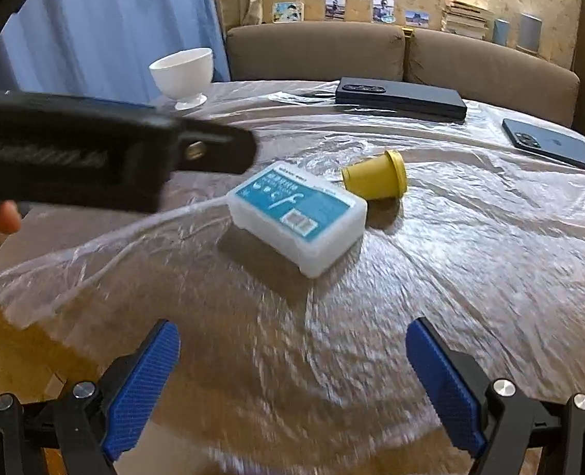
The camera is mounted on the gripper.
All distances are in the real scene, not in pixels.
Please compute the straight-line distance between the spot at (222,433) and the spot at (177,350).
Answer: ~6 centimeters
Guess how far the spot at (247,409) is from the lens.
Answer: ~14 centimeters
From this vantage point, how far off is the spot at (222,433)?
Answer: ~13 centimeters
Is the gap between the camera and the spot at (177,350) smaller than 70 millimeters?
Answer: no
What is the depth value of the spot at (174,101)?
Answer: ~42 centimeters
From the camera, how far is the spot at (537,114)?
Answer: ~117 centimeters
